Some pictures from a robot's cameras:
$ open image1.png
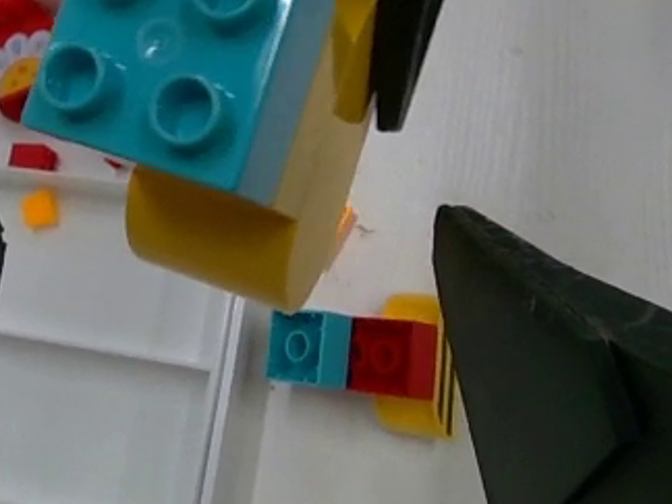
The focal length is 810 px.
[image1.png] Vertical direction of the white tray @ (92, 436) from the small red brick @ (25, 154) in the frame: down
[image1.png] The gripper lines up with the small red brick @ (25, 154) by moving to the left.
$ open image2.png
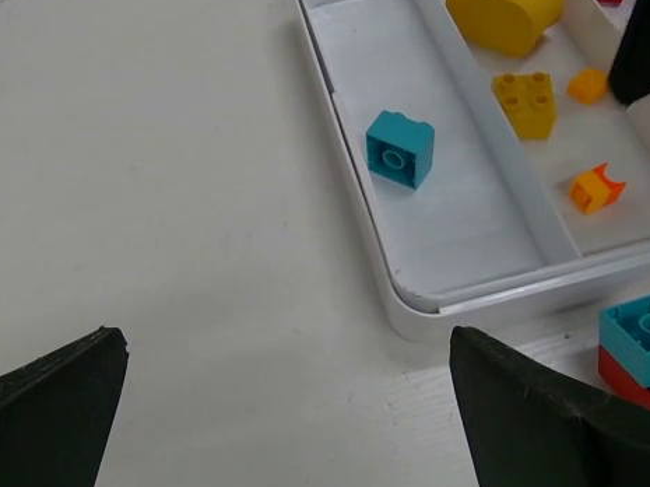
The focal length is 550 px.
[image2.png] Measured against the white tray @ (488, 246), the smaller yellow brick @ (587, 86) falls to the right in the image.
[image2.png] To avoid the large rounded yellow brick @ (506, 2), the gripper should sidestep left.
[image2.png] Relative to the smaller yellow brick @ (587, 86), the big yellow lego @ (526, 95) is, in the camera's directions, 39 mm to the left, 9 mm down and 10 mm back.
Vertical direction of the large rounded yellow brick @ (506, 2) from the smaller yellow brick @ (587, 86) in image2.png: up
